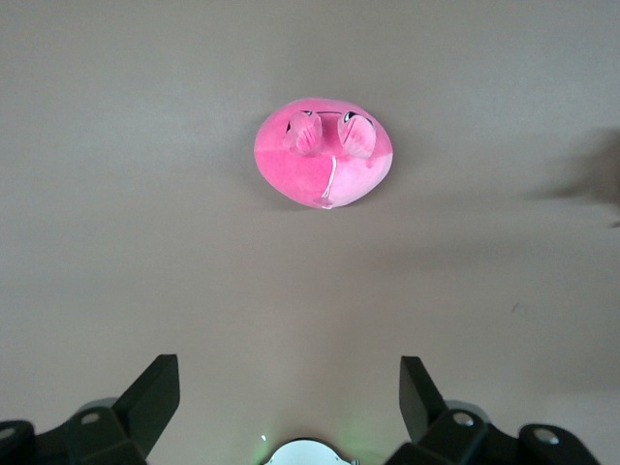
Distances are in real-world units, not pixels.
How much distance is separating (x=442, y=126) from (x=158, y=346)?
0.612 metres

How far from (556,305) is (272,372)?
51.1 centimetres

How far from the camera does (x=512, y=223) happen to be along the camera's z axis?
614 millimetres

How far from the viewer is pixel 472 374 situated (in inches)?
26.51

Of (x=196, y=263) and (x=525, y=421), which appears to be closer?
(x=196, y=263)

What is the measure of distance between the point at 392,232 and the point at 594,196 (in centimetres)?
32.9

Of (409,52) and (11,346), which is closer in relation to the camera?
(409,52)

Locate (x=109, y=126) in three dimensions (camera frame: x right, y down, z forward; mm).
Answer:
(-322, -175, 592)

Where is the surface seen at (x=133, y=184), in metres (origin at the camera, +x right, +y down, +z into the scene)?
(-0.294, -0.085, 0.611)

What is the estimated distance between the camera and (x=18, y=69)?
575mm

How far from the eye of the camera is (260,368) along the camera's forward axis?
0.679 m

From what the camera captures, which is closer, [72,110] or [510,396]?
[72,110]

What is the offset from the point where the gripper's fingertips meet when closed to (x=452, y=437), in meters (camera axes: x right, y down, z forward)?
(0.047, -0.010, -0.067)

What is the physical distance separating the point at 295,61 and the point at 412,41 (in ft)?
0.578

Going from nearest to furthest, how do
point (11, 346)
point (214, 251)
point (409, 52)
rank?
point (409, 52) < point (214, 251) < point (11, 346)

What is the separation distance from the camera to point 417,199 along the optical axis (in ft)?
1.994

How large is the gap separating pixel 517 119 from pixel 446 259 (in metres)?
0.244

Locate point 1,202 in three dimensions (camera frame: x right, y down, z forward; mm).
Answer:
(-520, -56, 621)

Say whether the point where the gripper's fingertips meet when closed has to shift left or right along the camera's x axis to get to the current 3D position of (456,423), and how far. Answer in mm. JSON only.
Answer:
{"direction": "right", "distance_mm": 50}

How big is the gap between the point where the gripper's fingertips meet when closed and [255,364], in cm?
54.9

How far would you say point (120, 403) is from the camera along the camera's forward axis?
0.117 meters

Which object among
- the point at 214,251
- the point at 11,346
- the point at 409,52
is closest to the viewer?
the point at 409,52

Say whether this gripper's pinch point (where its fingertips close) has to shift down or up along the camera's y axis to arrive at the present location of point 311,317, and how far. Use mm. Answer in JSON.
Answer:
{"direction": "down", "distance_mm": 78}

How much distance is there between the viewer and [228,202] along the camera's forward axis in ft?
2.018

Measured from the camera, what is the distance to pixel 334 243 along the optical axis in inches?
24.67

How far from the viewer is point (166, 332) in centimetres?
66.7

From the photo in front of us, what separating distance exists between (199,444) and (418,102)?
73.1cm
